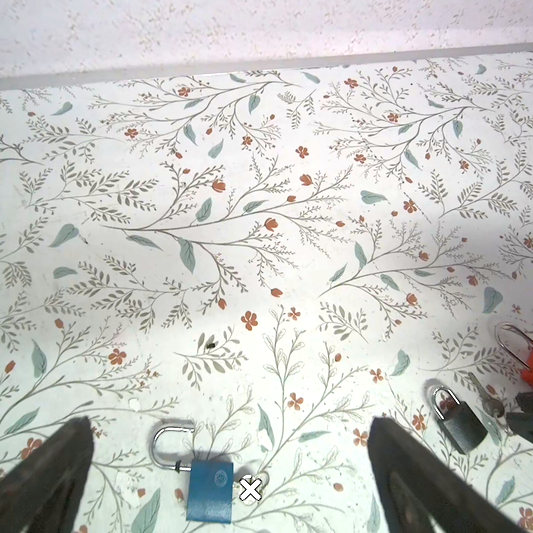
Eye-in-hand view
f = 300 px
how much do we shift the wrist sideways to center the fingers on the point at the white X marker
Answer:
18 mm right.
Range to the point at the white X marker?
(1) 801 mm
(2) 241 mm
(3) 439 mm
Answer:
2
